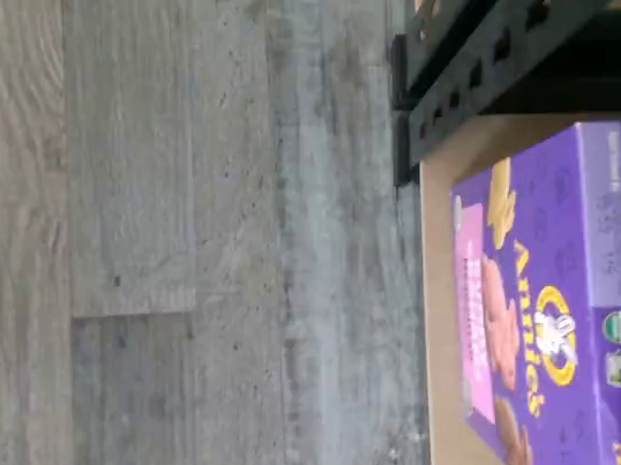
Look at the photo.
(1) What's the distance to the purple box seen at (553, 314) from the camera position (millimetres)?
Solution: 245 millimetres from the camera.
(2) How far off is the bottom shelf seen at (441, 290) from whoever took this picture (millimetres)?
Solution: I'd say 416 millimetres.
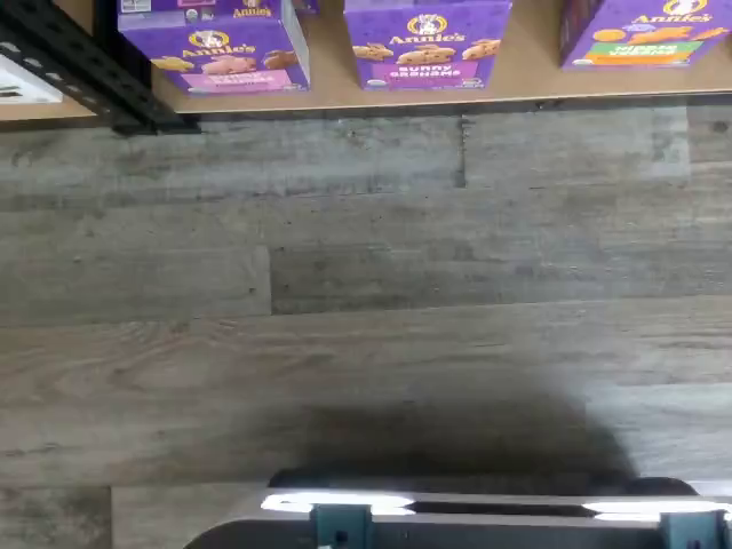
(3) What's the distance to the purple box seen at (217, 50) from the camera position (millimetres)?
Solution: 631 millimetres from the camera.
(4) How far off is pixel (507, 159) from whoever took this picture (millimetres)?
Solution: I'd say 828 millimetres.
